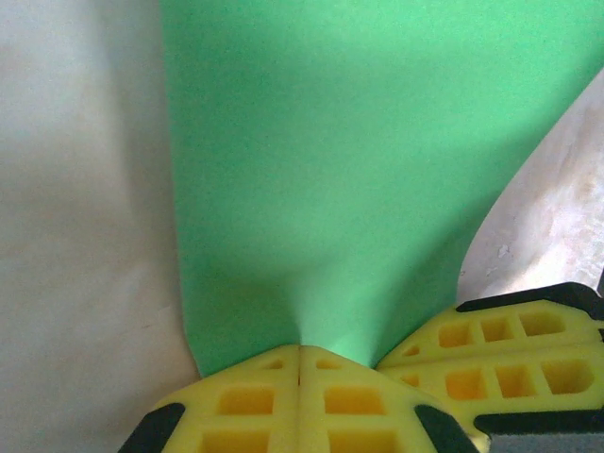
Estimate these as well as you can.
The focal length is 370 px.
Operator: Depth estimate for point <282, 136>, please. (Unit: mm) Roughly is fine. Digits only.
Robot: 71
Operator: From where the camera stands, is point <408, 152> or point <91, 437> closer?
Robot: point <91, 437>
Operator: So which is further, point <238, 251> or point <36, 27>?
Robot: point <238, 251>
